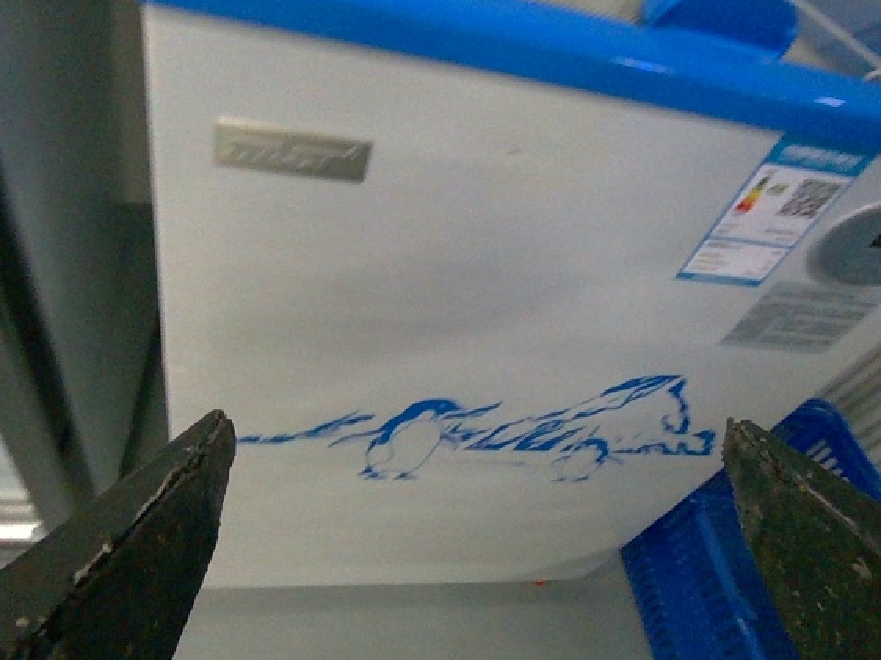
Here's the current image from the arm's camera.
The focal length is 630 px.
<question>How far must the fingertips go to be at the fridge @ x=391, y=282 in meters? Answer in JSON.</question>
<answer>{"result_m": 0.261}</answer>
